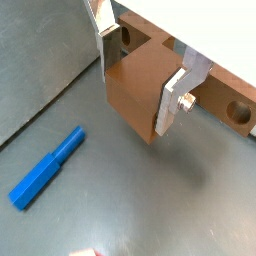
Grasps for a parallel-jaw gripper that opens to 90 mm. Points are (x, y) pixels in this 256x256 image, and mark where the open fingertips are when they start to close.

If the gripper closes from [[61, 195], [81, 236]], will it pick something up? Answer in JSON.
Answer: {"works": false, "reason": "misses"}

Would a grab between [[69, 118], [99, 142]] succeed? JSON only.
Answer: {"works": false, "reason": "off_balance"}

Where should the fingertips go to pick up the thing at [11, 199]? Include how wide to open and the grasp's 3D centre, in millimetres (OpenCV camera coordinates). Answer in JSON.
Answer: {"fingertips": [[37, 157], [63, 188]], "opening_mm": 54, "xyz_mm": [-96, 42, 200]}

